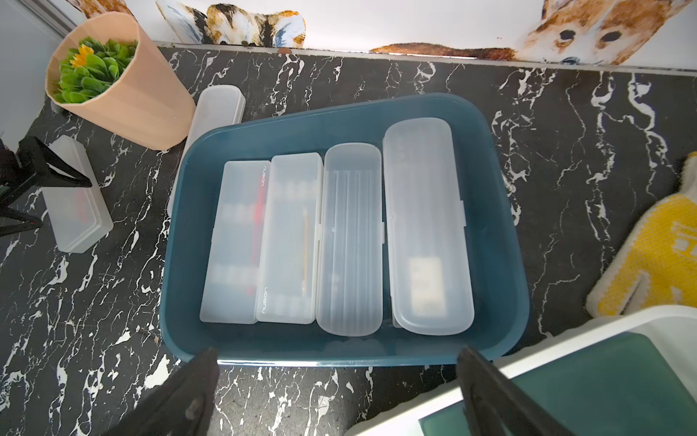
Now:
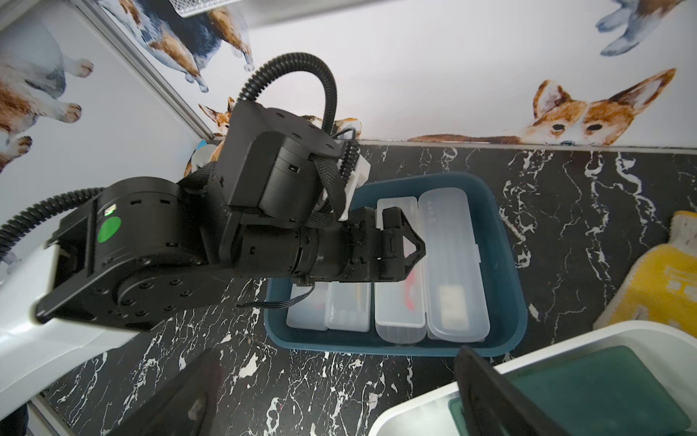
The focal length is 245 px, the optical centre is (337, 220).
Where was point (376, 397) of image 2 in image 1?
[327, 400]
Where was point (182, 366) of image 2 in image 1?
[62, 379]
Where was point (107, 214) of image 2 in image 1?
out of view
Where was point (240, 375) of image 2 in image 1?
[146, 385]
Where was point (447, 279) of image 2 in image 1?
[420, 249]
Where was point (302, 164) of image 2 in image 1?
moved
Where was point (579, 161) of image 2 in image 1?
[585, 85]
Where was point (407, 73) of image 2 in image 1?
out of view
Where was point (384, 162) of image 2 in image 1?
[337, 81]
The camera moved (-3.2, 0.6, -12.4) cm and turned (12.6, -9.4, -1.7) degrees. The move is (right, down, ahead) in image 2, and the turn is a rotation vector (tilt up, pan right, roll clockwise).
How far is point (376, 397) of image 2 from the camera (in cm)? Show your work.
In image 1: (327, 400)
Lens distortion: small, but non-square pixels can throw off triangulation
Estimated depth ≈ 34.5 cm
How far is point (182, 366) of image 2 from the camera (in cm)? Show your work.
In image 1: (62, 379)
Lens distortion: small, but non-square pixels can throw off triangulation
Estimated depth ≈ 45.5 cm
